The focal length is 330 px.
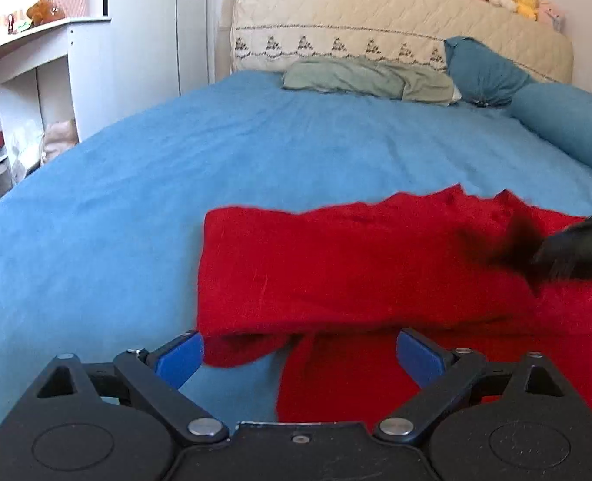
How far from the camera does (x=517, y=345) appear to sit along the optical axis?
16.3 centimetres

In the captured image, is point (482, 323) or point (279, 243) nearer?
point (482, 323)

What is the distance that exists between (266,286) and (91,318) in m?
0.116

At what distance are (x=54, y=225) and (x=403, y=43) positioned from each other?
1.471 metres

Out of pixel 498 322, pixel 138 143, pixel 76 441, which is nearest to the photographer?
pixel 76 441

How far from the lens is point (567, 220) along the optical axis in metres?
0.298

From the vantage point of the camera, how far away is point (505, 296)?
18.7 centimetres

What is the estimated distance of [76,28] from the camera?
53.0 cm

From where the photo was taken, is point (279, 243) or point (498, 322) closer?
point (498, 322)

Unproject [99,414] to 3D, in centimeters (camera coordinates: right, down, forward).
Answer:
(-4.5, 3.8, 5.5)

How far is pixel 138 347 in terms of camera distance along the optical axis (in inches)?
6.22

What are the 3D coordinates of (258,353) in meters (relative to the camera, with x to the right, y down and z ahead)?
(-0.020, 0.059, 0.162)

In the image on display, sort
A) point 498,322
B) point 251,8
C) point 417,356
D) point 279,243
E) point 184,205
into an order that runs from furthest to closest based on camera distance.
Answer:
point 251,8 → point 184,205 → point 279,243 → point 498,322 → point 417,356

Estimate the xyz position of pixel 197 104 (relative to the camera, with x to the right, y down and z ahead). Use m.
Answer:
(-0.236, -0.327, 0.704)

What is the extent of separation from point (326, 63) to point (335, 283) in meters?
1.061

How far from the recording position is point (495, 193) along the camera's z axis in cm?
36.1

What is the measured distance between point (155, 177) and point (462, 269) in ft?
1.087

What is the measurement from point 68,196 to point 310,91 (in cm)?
83.3

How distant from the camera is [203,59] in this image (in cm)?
139.2

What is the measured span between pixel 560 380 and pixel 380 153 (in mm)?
425

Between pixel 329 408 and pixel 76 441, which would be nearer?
pixel 76 441

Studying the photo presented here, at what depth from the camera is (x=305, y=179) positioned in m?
0.354

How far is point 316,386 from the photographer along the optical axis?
14.6 centimetres
